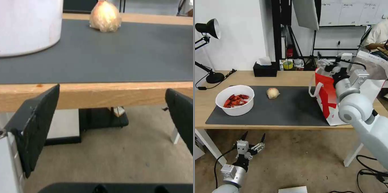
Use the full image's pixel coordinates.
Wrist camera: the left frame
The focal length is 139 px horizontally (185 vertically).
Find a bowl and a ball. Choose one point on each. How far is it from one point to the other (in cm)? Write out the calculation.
Bowl: at (13, 21), depth ≈ 21.9 cm
Ball: at (105, 16), depth ≈ 38.3 cm
Offset in the image plane ≈ 16.9 cm
Depth offset = 38.3 - 21.9 = 16.4 cm
Distance = sqrt(offset in the image plane^2 + depth offset^2) = sqrt(16.9^2 + 16.4^2) = 23.5 cm
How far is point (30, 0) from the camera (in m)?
0.22
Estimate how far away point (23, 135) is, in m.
0.08
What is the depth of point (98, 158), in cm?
105.4
